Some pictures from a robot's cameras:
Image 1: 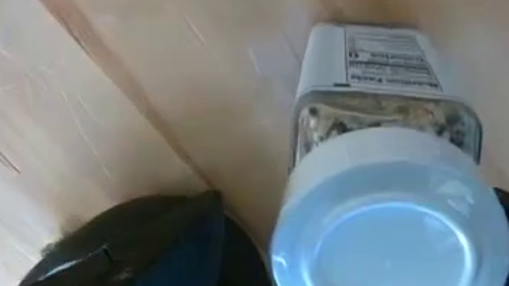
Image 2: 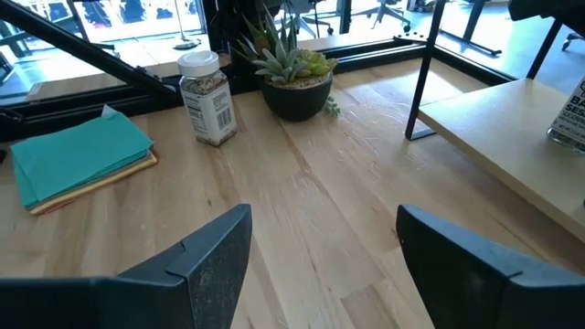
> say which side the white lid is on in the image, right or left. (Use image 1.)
right
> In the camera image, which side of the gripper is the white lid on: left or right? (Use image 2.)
left
